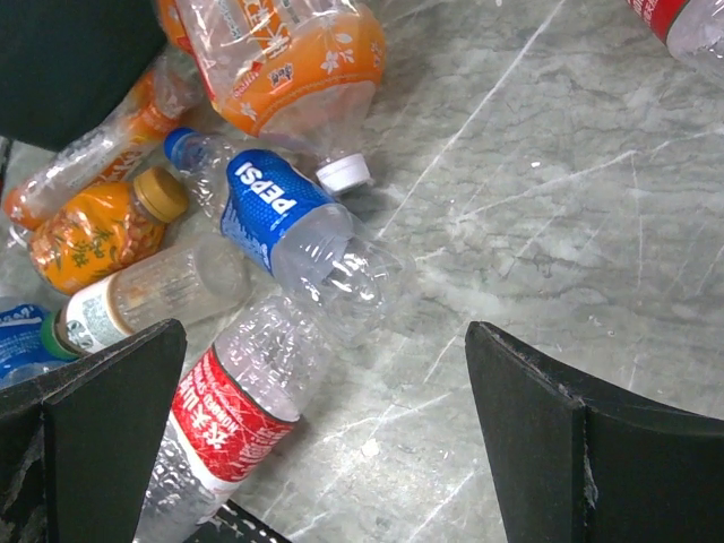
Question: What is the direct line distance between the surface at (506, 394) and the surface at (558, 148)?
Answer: ~19.1 centimeters

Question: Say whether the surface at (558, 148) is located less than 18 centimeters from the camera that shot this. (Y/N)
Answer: N

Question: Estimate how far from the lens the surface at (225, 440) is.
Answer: ~26.6 centimeters

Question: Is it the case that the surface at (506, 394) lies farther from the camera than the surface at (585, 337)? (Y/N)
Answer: N

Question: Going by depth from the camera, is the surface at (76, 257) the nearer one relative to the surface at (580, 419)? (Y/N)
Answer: N

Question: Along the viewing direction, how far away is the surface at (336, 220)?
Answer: ~27.1 centimeters

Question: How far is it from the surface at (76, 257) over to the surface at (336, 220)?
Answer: ~21.1 centimeters

